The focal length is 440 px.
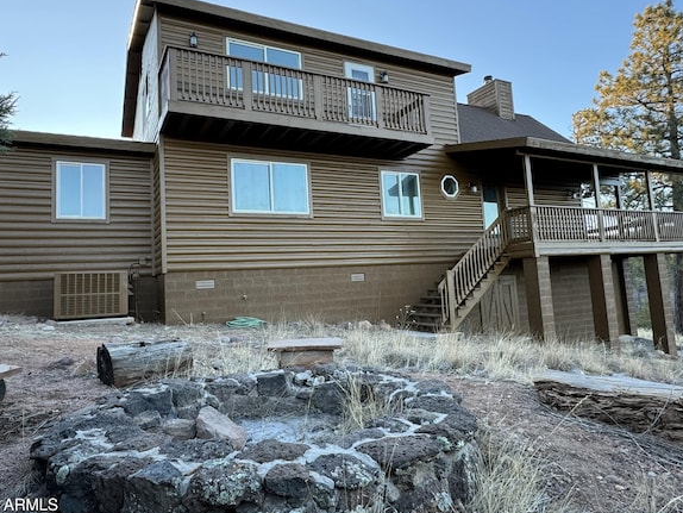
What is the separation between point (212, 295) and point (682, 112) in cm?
1943

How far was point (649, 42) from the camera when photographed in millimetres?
17970

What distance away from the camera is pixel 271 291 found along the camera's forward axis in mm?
9692

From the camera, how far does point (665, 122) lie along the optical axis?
17.5 meters

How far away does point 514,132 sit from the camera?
14.7 m

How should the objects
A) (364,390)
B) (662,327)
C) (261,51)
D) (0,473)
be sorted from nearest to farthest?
(0,473)
(364,390)
(261,51)
(662,327)

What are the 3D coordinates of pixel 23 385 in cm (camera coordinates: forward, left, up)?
(382, 275, -111)

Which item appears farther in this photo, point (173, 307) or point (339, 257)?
point (339, 257)

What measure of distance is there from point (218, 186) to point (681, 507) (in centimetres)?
874

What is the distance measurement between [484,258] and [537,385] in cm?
702

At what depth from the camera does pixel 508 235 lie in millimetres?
10705

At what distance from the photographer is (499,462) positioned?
2.61m

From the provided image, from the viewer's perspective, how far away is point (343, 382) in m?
3.64

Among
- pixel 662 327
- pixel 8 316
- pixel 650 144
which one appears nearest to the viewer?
pixel 8 316

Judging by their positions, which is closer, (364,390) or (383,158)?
(364,390)

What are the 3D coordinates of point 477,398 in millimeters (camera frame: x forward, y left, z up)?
(3760, -1160, -1203)

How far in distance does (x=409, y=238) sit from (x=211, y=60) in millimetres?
6210

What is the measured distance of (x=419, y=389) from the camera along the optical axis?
322 centimetres

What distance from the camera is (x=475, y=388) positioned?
4045 millimetres

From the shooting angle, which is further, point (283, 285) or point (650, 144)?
point (650, 144)

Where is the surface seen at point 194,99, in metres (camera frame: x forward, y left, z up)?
(8.16, 2.76, 2.95)

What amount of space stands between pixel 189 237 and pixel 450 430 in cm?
766

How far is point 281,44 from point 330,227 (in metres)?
4.49
